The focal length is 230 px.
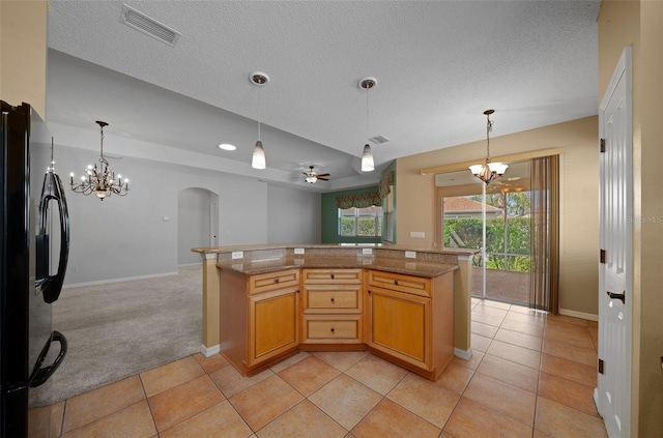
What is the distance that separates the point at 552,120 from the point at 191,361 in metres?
5.15

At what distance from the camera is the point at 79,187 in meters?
4.48

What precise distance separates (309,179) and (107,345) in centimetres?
413

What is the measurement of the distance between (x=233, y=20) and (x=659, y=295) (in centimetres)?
263

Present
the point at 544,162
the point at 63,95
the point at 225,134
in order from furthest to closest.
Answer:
the point at 225,134 → the point at 544,162 → the point at 63,95

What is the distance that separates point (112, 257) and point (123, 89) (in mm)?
3872

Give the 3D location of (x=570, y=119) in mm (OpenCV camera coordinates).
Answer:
(3222, -1342, 3168)

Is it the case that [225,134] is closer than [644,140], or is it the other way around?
[644,140]

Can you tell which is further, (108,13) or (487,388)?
(487,388)

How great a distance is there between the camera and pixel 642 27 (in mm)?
992

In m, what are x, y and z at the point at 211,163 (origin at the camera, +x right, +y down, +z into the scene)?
(-2.79, -1.31, 5.48)

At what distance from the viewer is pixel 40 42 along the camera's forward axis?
1210mm

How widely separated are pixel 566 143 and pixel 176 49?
4.67 m

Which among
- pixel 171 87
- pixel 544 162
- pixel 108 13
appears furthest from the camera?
pixel 544 162

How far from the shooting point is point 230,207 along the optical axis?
670 centimetres

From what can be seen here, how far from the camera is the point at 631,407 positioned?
1.06 m

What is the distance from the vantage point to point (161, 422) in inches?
59.6

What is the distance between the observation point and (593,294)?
3127 mm

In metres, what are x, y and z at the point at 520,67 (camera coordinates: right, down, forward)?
(1.66, -1.33, 2.06)

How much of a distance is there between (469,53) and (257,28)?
64.5 inches

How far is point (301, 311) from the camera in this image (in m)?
2.29

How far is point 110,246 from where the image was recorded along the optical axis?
193 inches

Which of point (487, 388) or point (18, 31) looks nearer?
point (18, 31)
